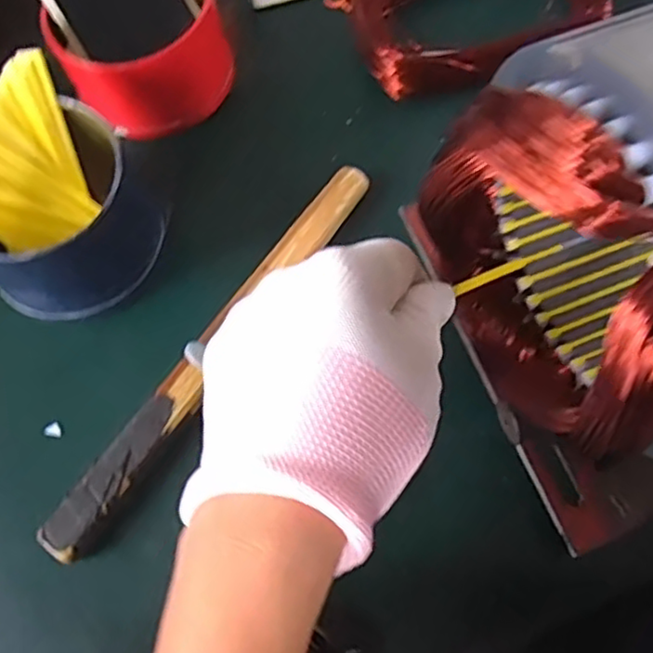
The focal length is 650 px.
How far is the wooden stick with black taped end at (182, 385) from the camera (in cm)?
35.8
